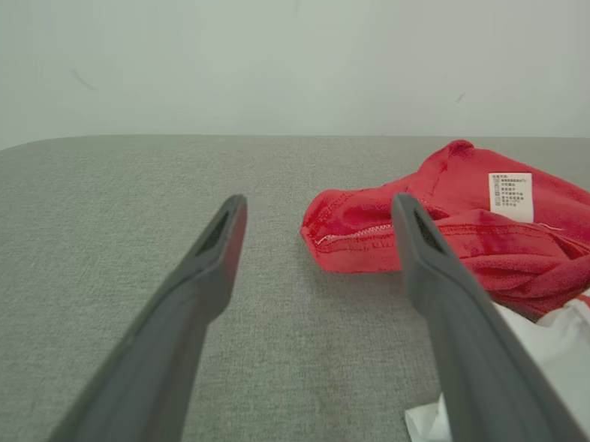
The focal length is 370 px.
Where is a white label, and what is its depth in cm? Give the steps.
Location: (507, 205)
Edges: (489, 198), (531, 197)
Size in the image = √((531 - 489)² + (198 - 197)²) = 42 px
True size ≈ 2.6 cm
Depth = focal length × true size / size in the image = 370 × 2.6 / 42 = 22.9 cm
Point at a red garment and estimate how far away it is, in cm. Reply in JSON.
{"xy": [564, 254], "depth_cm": 19.8}
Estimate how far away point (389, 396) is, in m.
0.159
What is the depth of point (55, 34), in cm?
48.0
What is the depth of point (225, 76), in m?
0.519
